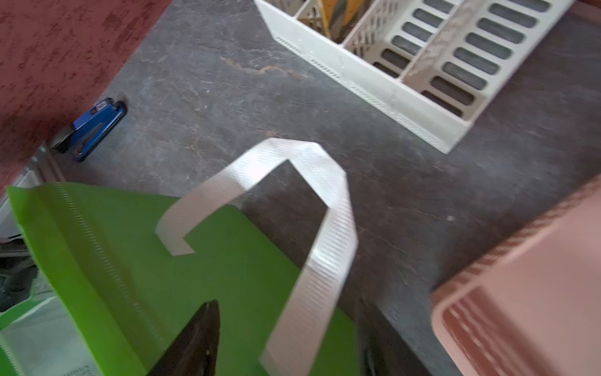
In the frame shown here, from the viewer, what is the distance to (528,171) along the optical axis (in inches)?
12.62

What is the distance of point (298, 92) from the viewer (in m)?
0.413

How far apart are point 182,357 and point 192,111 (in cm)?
46.7

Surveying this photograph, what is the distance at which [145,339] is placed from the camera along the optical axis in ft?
0.412

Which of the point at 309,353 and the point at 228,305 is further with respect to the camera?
the point at 228,305

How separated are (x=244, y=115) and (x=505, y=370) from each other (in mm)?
445

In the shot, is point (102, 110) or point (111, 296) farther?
point (102, 110)

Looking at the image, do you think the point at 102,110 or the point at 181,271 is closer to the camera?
the point at 181,271

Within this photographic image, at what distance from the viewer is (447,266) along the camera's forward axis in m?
0.328

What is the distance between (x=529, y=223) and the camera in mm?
312

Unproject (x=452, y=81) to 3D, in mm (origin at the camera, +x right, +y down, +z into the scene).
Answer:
(200, -133, 351)

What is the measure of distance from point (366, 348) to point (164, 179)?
46.1 cm

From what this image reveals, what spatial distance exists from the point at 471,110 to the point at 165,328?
0.387 meters

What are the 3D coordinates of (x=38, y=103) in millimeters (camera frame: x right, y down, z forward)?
(-567, -170, 509)

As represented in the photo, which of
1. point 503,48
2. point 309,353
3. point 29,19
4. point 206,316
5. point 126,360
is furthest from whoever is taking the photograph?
point 29,19

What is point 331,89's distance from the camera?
1.310ft

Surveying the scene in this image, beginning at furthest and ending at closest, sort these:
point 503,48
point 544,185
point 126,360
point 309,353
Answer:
point 503,48, point 544,185, point 309,353, point 126,360

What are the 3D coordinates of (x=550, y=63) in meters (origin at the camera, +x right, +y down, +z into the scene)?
(0.304, -0.143, 0.330)

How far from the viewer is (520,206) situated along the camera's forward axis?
1.043 ft

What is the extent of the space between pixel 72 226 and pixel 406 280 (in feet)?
1.103

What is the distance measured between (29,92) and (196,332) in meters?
0.708

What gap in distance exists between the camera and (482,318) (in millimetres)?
310

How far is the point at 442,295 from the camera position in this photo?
27.3cm
